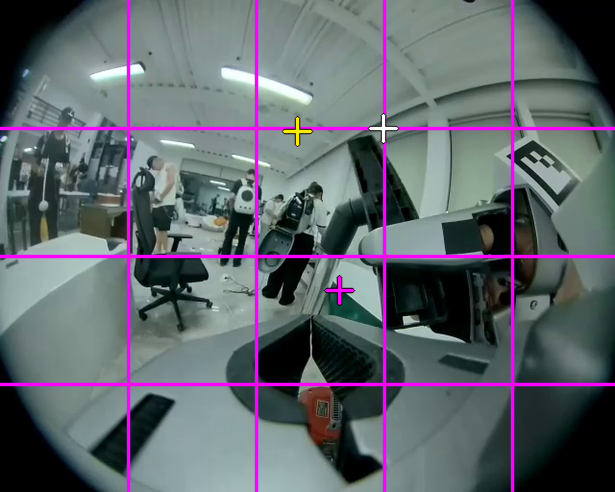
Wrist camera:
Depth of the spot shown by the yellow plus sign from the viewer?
about 2691 millimeters

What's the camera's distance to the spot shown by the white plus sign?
about 1693 millimeters

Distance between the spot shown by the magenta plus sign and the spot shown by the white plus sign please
about 2344 millimeters

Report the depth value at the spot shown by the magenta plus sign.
about 1020 millimeters

